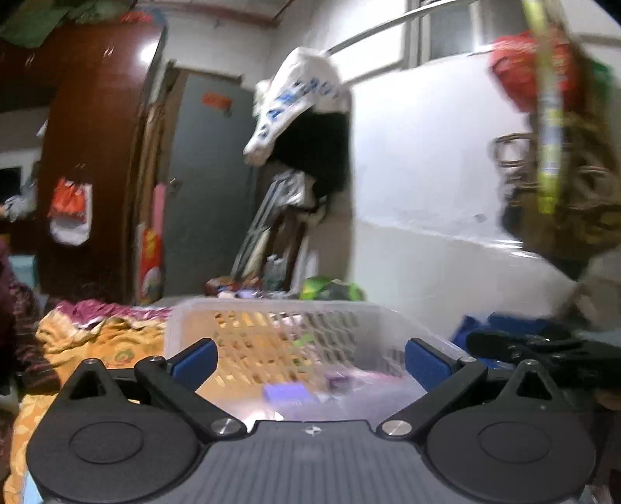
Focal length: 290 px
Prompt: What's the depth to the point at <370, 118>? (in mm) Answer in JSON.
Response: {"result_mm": 1142}

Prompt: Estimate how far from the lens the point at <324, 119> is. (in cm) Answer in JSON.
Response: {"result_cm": 118.2}

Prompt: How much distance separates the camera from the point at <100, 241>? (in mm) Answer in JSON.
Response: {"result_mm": 1716}

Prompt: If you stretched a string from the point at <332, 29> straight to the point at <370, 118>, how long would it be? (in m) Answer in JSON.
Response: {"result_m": 0.924}

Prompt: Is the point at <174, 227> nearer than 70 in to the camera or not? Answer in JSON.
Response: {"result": false}

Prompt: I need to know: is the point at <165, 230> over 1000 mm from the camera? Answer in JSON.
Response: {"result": true}

